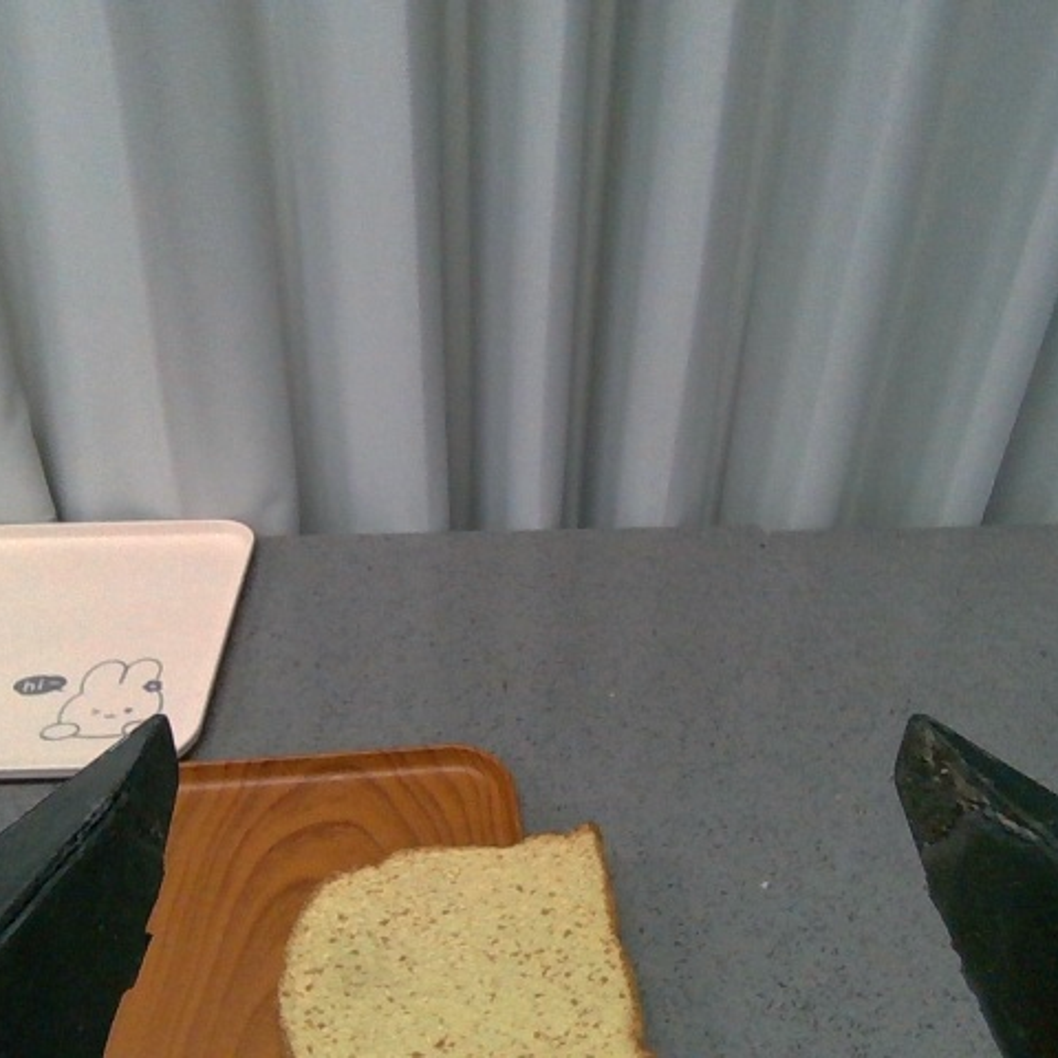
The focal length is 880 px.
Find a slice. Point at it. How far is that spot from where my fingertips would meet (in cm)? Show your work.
Where the fingertips would meet: at (515, 736), depth ≈ 10.0 cm
Slice: at (466, 964), depth ≈ 35.8 cm
Forward = object depth − fingertip depth = 35.8 − 10.0 = 25.8 cm
Right of the fingertips ≈ 0.0 cm
Down from the fingertips ≈ 15.2 cm
Distance = √(forward² + right² + down²) = √(25.8² + 0.0² + 15.2²) = 29.9 cm
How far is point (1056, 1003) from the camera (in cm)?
7.7
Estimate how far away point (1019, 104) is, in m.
0.588
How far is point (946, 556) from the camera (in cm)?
68.6
